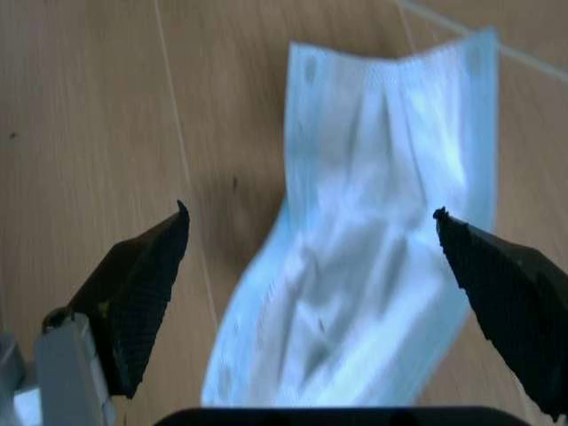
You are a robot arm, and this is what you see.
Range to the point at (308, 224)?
6.0 inches.
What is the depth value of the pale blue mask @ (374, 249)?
5.7 inches.
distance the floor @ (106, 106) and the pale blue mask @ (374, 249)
7.1 inches.
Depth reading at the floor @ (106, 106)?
7.4 inches.
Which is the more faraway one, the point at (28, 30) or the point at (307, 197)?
The point at (28, 30).
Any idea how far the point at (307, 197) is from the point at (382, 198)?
1.5 inches.
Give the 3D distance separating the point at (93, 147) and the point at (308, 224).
5.8 inches.
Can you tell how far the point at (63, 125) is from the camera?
7.6 inches.
